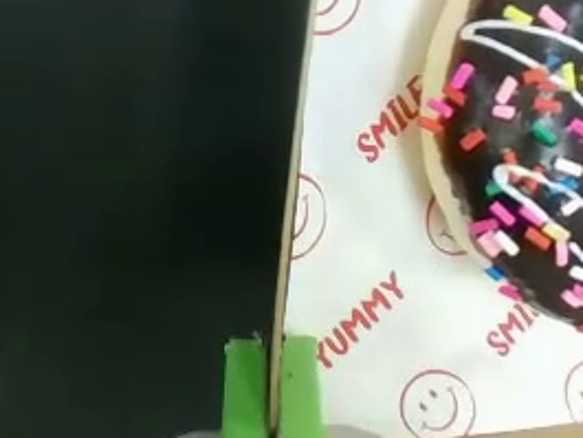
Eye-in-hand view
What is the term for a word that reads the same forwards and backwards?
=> Such a word is called a palindrome.
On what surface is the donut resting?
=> White paper with red printing
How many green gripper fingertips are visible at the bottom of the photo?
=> Two
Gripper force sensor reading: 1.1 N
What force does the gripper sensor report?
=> 1.1 N
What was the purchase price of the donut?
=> The photo cannot show that.
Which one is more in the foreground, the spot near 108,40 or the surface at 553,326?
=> the surface at 553,326
